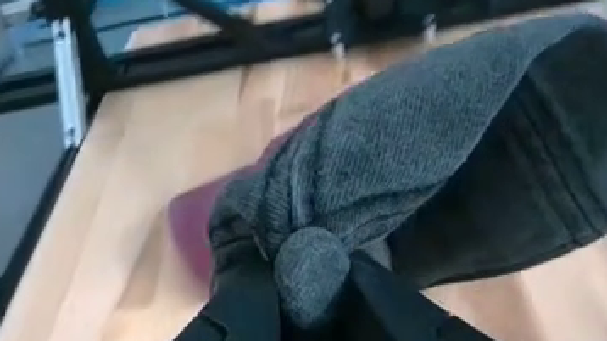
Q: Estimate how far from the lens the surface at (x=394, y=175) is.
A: approximately 10.6 cm
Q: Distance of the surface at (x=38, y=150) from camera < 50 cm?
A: no
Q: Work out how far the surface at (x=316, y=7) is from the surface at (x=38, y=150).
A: approximately 41.3 cm
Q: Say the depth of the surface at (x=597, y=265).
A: approximately 38.4 cm
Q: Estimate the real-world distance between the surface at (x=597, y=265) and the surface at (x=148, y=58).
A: approximately 57.7 cm
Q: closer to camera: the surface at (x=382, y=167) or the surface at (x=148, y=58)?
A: the surface at (x=382, y=167)
